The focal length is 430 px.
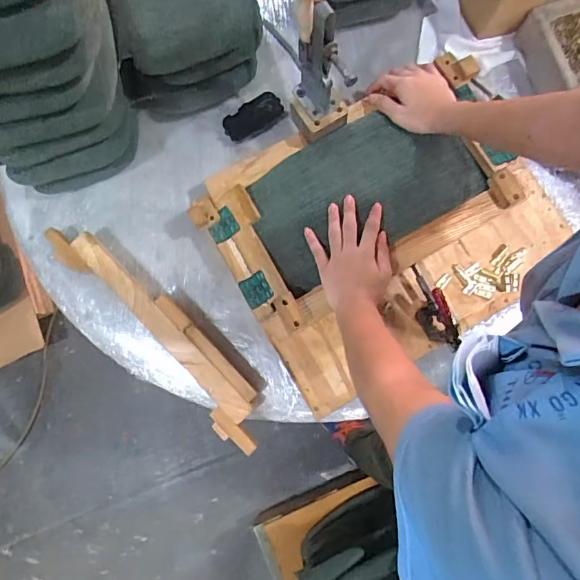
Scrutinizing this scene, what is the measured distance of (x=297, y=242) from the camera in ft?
2.27

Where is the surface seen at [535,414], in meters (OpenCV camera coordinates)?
(0.123, 0.062, 0.218)

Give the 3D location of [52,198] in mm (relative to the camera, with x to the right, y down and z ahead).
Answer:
(-416, -160, 761)

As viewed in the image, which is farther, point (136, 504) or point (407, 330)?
point (136, 504)

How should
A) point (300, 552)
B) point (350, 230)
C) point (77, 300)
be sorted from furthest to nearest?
1. point (300, 552)
2. point (77, 300)
3. point (350, 230)

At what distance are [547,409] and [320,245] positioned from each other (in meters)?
0.49

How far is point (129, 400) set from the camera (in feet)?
4.91

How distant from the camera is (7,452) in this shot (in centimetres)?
147.7

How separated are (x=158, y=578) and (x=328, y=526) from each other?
2.014ft

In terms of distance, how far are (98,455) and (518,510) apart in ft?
5.15

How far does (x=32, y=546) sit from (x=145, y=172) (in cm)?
135.9

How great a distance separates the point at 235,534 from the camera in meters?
1.40

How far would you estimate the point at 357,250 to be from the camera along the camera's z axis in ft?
2.14

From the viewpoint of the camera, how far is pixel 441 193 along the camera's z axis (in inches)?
27.48

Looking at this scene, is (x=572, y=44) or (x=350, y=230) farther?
(x=572, y=44)

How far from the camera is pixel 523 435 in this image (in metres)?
0.21

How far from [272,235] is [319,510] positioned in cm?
94.0

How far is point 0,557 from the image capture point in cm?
141.3

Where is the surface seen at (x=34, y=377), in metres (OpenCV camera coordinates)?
(-0.890, 0.306, 1.515)

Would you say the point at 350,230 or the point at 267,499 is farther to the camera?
the point at 267,499

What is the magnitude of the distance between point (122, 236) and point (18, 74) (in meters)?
0.32

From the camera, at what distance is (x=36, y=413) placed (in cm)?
149.7

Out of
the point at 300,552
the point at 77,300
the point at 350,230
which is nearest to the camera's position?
the point at 350,230
